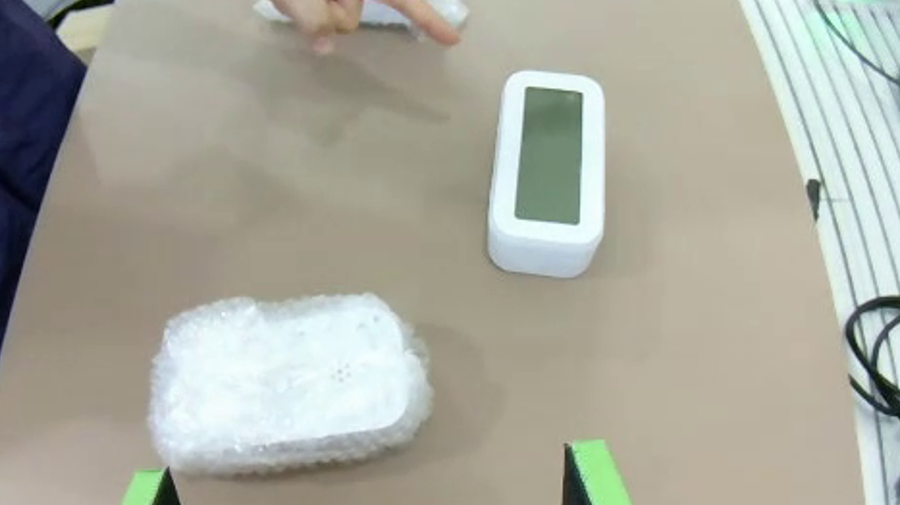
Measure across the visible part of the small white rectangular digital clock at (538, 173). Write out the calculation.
Physical size ≈ 7.0 cm
Edges: (494, 170), (603, 178)
Size in the image = √((603 - 494)² + (178 - 170)²) = 109 px
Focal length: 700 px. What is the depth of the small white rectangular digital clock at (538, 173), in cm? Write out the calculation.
Distance = focal length · physical size / size in the image = 700 · 7.0 / 109 = 45.0 cm
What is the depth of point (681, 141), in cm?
48.1
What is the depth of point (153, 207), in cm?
51.3
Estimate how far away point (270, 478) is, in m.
0.412
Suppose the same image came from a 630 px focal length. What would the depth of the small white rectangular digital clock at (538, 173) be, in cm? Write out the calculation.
Distance = focal length · physical size / size in the image = 630 · 7.0 / 109 = 40.5 cm
